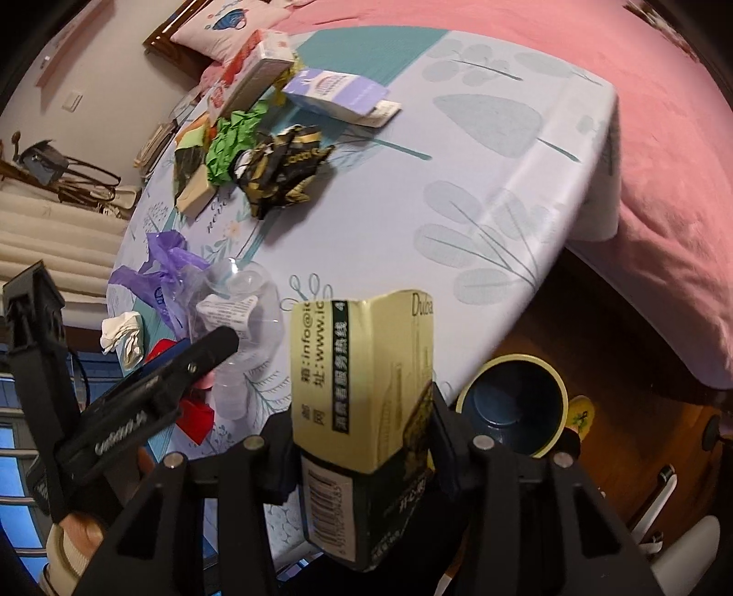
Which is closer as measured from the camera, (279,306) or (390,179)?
(390,179)

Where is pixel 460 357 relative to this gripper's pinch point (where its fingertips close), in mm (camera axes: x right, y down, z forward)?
(49, -13, 16)

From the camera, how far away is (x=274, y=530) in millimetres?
184

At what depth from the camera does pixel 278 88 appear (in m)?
0.209

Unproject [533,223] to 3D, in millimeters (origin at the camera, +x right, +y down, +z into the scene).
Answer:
(95, -52, 134)

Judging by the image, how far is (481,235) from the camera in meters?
0.146

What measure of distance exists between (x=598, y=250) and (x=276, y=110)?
1.642 feet

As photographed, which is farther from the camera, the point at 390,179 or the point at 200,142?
the point at 200,142

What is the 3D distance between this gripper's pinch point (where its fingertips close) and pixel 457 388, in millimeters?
52

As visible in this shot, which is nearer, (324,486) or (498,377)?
(324,486)

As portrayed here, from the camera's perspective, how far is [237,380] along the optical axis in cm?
20.3

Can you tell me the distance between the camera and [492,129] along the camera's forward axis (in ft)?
0.481

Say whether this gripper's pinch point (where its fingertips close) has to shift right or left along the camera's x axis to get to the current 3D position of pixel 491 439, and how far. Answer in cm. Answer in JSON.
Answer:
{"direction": "right", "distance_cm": 3.7}

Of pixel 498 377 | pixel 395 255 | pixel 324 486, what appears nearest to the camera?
pixel 324 486

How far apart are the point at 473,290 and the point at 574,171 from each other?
107 mm

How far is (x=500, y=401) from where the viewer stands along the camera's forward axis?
68.8 centimetres

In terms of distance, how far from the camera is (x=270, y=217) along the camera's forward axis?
214mm

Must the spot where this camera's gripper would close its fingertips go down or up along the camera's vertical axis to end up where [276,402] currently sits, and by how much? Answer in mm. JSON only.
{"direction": "down", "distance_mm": 28}

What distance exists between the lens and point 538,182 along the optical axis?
13.3cm

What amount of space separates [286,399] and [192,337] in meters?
0.089

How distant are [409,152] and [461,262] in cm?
8.8

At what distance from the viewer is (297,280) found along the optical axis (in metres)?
0.194

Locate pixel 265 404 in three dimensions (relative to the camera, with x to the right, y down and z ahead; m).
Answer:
(-0.077, 0.068, 0.196)

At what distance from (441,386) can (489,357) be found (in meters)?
0.033

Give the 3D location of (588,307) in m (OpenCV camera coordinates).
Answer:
(0.619, -0.022, 0.609)

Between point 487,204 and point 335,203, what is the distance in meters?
0.104

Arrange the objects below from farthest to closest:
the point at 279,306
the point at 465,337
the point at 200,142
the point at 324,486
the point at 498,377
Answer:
the point at 498,377 > the point at 200,142 > the point at 279,306 > the point at 465,337 > the point at 324,486
